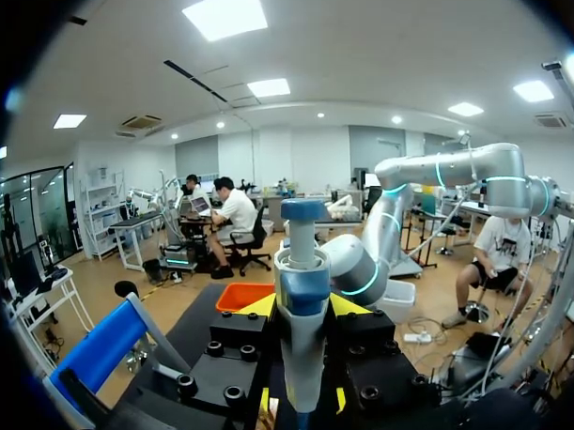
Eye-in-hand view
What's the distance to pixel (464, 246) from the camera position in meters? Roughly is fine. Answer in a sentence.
The depth is 2.6 metres.

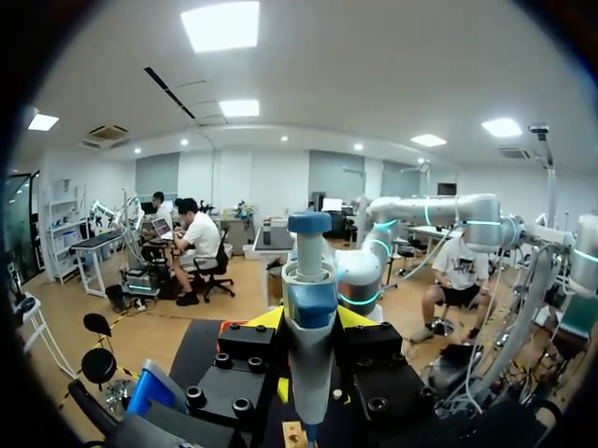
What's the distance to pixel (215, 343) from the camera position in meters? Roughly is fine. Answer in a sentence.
The depth is 0.6 metres.

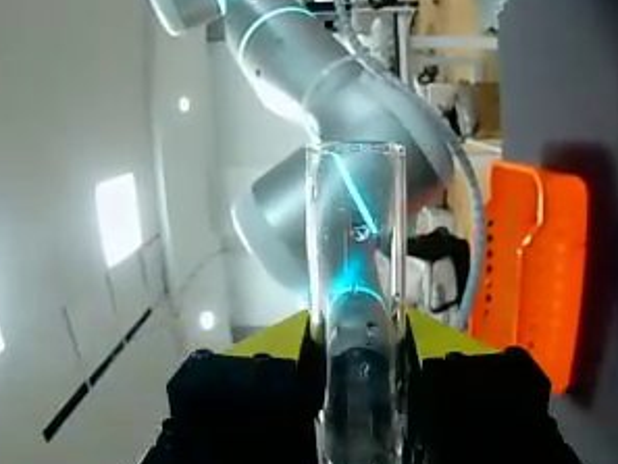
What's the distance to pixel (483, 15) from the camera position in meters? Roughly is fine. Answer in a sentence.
The depth is 2.2 metres.

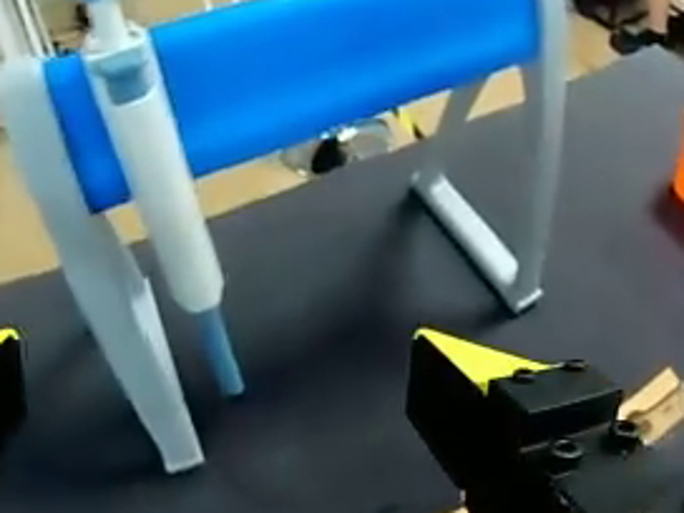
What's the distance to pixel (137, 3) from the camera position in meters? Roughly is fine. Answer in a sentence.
The depth is 2.4 metres.

